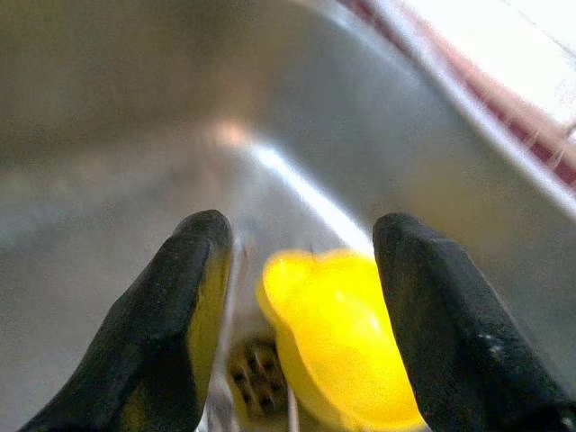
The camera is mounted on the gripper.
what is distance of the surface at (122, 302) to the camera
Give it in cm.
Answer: 6.2 cm
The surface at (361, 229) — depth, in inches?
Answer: 12.0 in
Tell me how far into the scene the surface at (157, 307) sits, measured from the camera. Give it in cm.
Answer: 6.1 cm
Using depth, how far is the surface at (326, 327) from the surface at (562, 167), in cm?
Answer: 18.3 cm
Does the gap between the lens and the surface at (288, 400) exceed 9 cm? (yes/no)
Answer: Yes
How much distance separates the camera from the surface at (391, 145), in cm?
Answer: 26.4 cm
